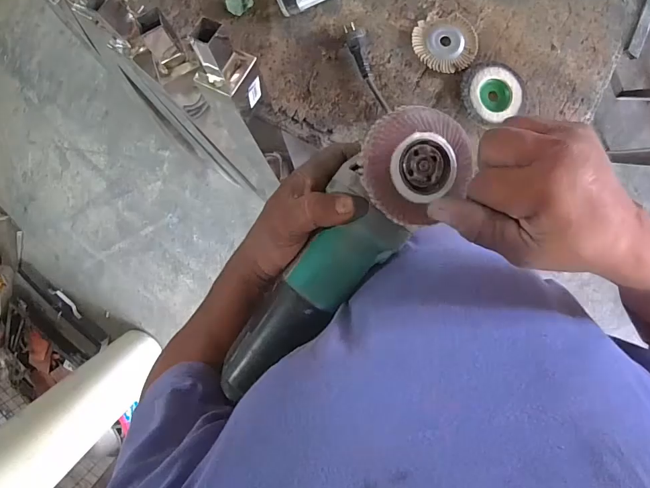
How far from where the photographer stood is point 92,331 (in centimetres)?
155.9

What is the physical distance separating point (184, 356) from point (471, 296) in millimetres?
247

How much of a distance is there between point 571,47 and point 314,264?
51.1 centimetres

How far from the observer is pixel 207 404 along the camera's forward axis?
31.0 centimetres

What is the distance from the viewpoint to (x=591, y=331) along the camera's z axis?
0.753ft

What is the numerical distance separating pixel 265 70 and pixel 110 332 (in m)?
1.505

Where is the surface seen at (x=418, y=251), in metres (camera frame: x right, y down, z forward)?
(0.076, 0.007, 0.331)

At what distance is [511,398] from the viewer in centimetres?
19.4

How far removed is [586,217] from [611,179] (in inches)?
1.59

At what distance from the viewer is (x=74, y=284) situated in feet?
5.145

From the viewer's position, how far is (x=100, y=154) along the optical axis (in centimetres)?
143.4

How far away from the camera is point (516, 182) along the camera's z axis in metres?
0.203

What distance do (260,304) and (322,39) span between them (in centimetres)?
39.1

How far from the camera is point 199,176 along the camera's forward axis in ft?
4.561

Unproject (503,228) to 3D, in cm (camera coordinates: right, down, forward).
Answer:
(9.9, -0.7, 21.5)

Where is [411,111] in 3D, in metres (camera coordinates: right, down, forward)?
(0.058, -0.090, 0.266)

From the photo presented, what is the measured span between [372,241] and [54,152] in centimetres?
171.4

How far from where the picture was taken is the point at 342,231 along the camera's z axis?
0.297 meters
